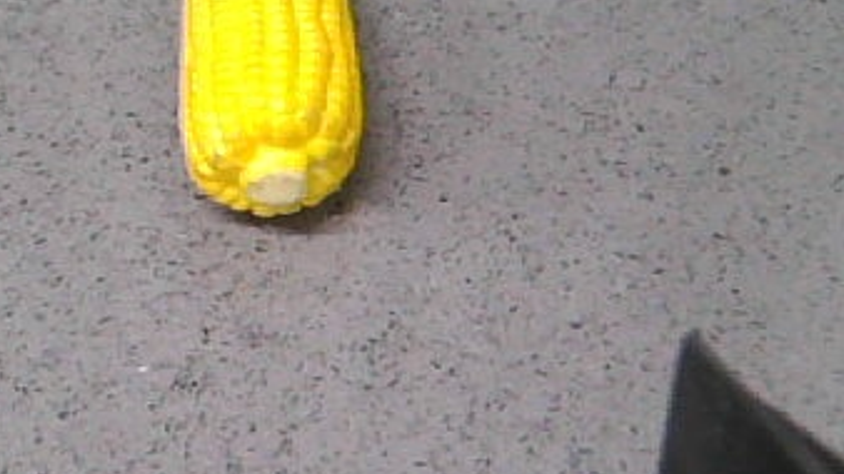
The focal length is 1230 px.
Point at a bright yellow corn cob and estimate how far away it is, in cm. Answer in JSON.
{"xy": [273, 103], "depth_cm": 32.5}
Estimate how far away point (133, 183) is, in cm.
36.3
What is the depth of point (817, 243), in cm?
34.8
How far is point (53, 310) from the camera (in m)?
0.33
